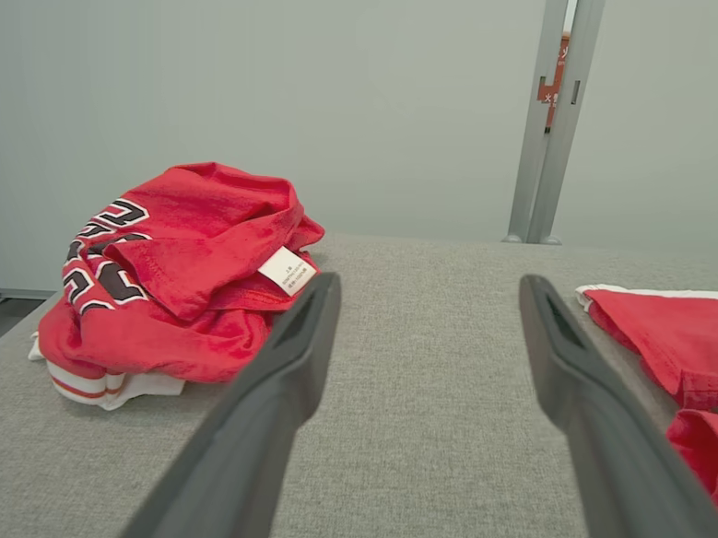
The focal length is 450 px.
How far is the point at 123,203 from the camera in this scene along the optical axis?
13.61 inches

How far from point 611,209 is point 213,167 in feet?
2.091

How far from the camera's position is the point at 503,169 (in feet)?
2.289

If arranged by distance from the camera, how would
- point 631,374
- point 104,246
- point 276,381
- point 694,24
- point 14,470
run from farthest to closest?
point 694,24 > point 104,246 > point 631,374 > point 14,470 > point 276,381

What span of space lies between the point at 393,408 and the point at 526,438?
0.075m

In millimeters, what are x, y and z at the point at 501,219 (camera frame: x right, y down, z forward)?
(242, -84, 739)

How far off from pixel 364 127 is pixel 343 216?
15.3 cm

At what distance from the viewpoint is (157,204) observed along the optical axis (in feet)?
1.148

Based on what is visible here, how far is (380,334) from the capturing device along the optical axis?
31.1 cm

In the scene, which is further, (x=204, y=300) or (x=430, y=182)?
(x=430, y=182)

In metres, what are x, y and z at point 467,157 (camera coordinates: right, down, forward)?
(0.172, -0.178, 0.695)

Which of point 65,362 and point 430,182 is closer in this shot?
point 65,362

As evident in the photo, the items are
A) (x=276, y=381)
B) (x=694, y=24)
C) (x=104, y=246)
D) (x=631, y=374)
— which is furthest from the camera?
(x=694, y=24)

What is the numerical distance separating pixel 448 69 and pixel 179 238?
1.568ft

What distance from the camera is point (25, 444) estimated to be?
25.3cm

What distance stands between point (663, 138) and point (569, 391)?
0.754 meters

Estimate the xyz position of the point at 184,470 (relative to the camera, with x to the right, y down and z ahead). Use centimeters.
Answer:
(-2.4, 2.8, 6.5)

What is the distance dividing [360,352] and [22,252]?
0.819 meters

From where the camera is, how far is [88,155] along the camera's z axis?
29.62 inches

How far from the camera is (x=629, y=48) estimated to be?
594mm

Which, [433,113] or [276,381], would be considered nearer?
[276,381]

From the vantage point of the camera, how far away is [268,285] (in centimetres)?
32.1

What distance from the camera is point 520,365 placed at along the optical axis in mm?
280
